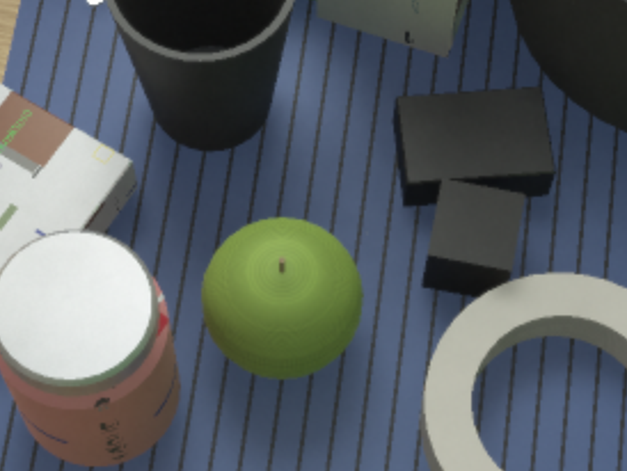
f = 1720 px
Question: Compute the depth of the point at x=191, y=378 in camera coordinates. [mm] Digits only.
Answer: 701

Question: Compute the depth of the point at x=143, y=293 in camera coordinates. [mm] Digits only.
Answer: 608

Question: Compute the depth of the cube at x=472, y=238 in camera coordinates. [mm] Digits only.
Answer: 690

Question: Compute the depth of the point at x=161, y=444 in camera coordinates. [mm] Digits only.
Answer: 689

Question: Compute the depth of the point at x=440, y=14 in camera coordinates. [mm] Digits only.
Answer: 731

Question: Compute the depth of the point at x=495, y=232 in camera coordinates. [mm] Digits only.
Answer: 691

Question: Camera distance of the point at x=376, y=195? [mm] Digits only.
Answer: 735

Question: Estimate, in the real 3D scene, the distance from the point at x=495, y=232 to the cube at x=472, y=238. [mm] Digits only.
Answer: 10

